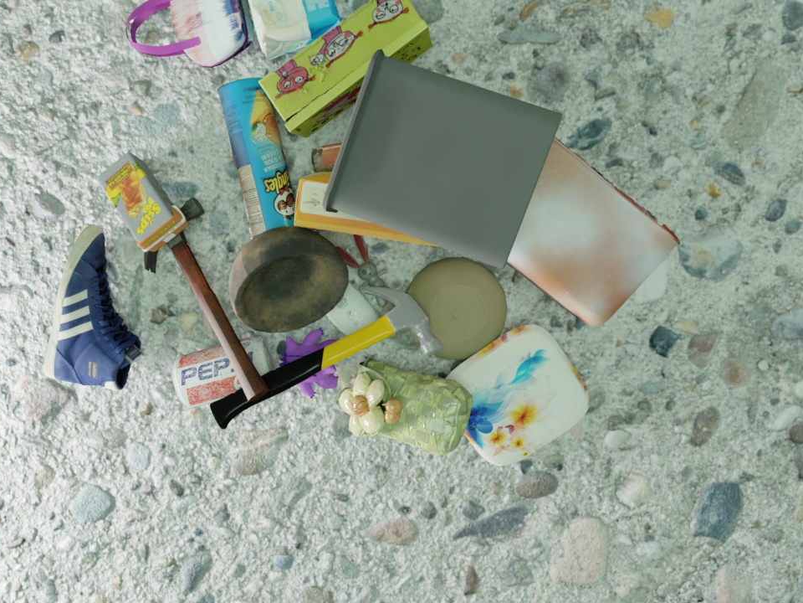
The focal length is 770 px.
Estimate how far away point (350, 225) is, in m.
1.000
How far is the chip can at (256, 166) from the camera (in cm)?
107.2
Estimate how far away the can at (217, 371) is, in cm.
111.1
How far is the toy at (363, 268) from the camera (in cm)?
111.0
